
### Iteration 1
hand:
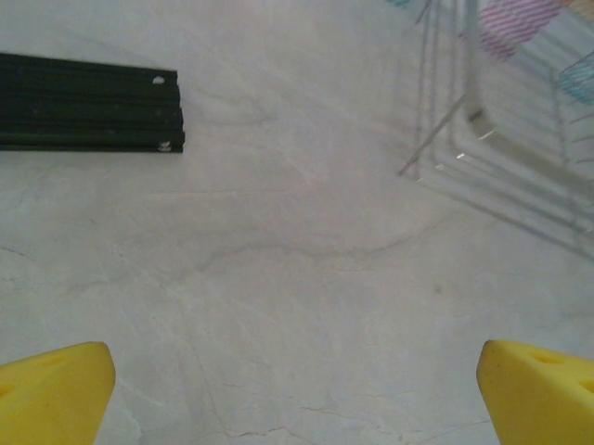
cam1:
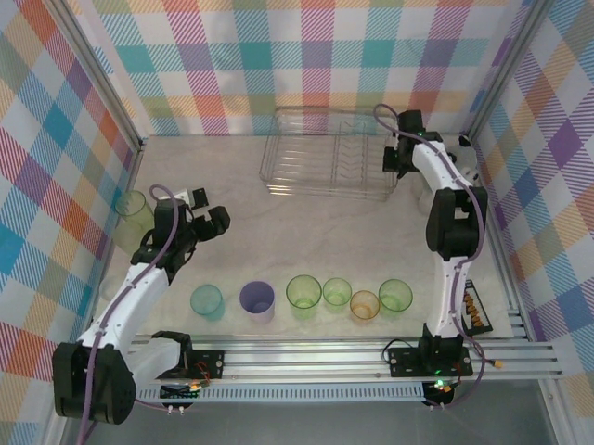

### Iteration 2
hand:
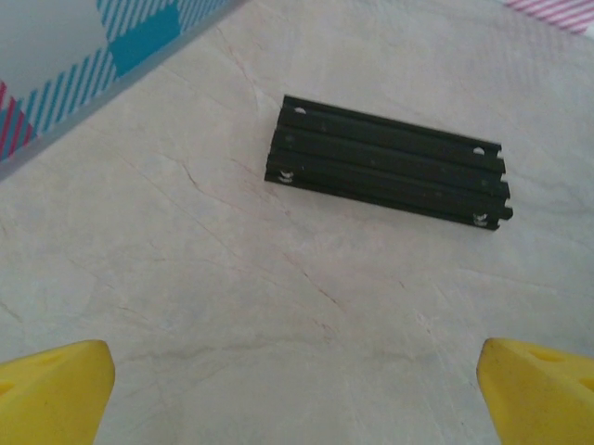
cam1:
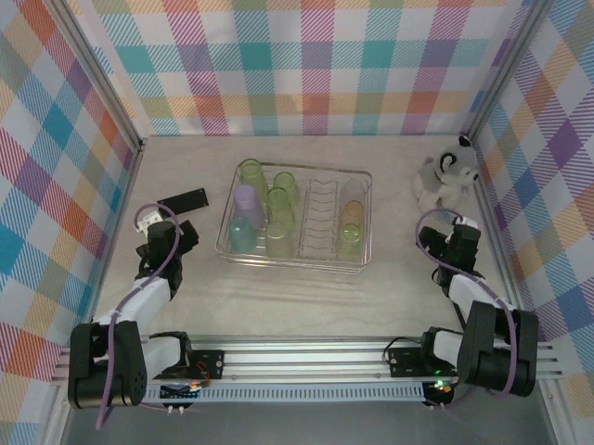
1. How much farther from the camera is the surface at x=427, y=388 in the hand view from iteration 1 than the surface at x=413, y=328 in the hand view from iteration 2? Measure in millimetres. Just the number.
79
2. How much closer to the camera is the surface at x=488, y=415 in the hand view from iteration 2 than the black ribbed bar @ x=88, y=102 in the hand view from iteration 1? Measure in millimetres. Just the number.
60
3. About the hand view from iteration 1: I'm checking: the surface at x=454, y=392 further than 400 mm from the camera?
no
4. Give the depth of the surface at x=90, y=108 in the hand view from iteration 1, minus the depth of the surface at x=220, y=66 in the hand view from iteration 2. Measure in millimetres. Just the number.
-45
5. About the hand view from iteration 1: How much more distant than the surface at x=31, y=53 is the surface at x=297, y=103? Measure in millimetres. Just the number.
75
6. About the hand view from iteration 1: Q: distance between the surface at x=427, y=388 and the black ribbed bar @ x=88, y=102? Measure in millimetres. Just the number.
310
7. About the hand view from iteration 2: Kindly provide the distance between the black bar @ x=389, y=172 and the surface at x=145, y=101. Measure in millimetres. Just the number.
170
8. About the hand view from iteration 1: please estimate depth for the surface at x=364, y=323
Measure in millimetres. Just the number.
270
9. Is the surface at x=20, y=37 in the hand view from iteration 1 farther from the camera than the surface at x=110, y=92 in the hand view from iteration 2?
no
